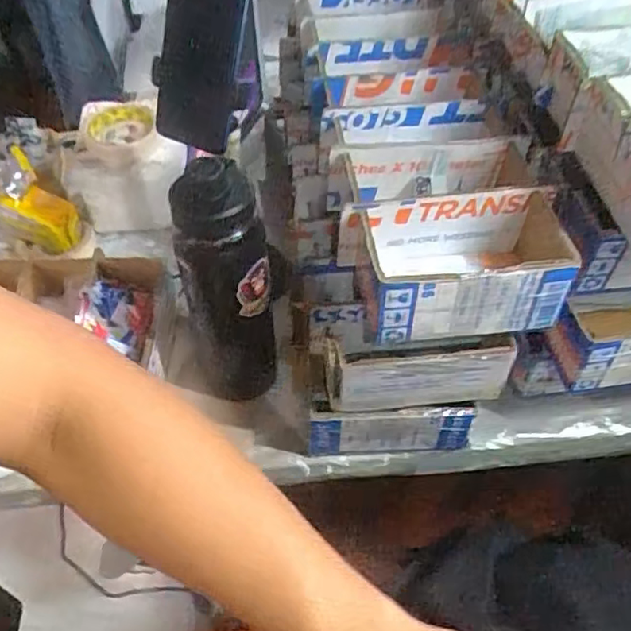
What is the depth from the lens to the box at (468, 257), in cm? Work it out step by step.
Edge pixels: (356, 278), (579, 254)
Actual span parallel to the image plane ≈ 18.2 cm
Span in pixels = sqrt((579 - 356)^2 + (278 - 254)^2) = 224 px
Focal length ≈ 610 px
Distance from the camera = focal length * actual span / span in pixels = 610 * 18.2 / 224 = 49.6 cm
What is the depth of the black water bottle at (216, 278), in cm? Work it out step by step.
Edge pixels: (203, 157), (250, 400)
Actual span parallel to the image plane ≈ 23.6 cm
Span in pixels = sqrt((250 - 203)^2 + (400 - 157)^2) = 248 px
Distance from the camera = focal length * actual span / span in pixels = 610 * 23.6 / 248 = 58.0 cm
